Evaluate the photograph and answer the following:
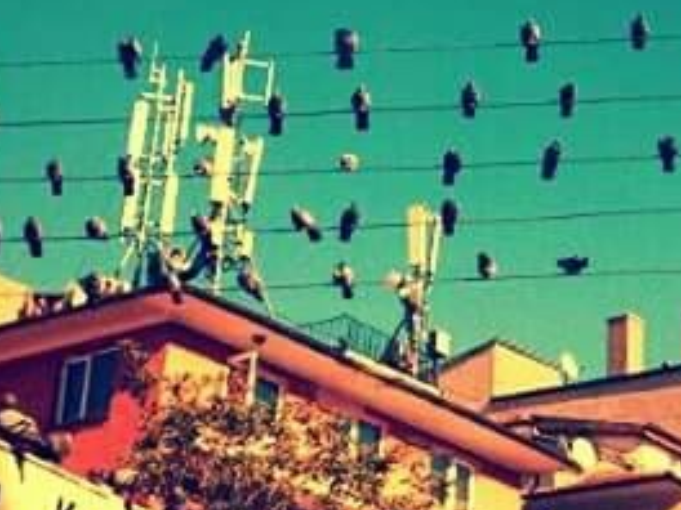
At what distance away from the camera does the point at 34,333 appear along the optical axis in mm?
40803

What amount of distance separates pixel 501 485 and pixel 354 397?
19.0 ft

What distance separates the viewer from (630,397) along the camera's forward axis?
59.8 m

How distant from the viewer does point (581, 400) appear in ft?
196

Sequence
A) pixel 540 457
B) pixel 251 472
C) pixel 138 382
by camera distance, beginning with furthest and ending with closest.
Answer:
pixel 540 457 > pixel 138 382 > pixel 251 472

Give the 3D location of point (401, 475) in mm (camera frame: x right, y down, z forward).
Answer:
(1266, 4531, 37048)

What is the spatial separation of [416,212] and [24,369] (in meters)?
12.6

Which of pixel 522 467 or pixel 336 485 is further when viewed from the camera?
pixel 522 467

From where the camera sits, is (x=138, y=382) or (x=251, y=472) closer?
(x=251, y=472)

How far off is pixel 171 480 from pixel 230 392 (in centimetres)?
385

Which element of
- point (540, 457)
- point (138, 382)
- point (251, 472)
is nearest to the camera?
point (251, 472)

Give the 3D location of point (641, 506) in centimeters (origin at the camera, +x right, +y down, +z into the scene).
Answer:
(799, 668, 4736)

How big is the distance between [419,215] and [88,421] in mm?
13114

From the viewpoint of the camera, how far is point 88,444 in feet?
128

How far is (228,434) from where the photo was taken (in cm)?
3367

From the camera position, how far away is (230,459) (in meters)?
32.6

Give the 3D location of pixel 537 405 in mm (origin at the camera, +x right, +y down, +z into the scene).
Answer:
(6638, 5071, 59952)

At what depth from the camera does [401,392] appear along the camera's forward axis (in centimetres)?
4229

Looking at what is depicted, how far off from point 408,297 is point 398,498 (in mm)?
13876

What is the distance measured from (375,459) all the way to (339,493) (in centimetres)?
151

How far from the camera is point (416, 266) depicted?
48892 millimetres

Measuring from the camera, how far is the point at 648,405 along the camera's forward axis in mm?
59485
